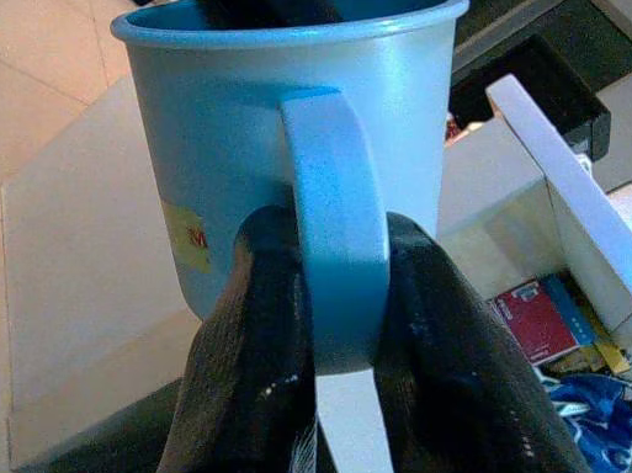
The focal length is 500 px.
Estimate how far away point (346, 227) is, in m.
0.070
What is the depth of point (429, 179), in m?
0.129
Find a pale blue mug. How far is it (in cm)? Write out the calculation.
Location: (320, 120)
Edge pixels: (291, 28), (322, 372)
Apparent size = √((322 − 291)² + (372 − 28)²) = 345 px
Real size ≈ 5.7 cm
Depth = focal length × real size / apparent size = 500 × 5.7 / 345 = 8.3 cm
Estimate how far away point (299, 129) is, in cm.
7.9
